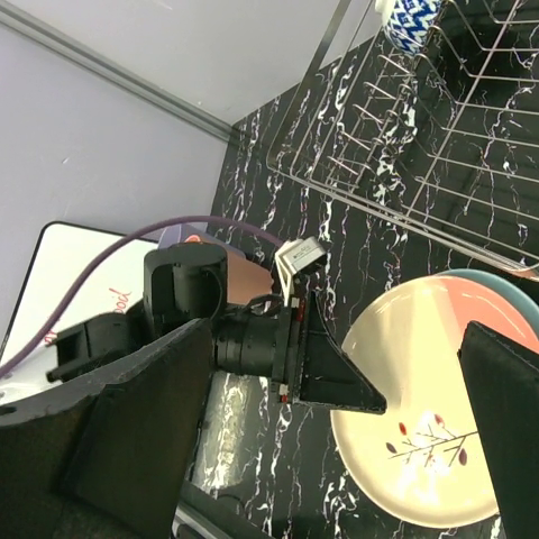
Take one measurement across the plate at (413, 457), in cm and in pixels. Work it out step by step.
Real size ≈ 21.1 cm
Edge pixels: (395, 516), (462, 279)
Apparent size = √((462 - 395)² + (516 - 279)²) = 246 px
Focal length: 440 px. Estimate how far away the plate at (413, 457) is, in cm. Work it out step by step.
Depth = focal length × real size / apparent size = 440 × 21.1 / 246 = 37.7 cm
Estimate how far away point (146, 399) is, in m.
0.101
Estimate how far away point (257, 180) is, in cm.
81.0
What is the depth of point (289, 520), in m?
0.507
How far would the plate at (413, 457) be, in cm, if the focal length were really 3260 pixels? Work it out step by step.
Depth = focal length × real size / apparent size = 3260 × 21.1 / 246 = 279.6 cm
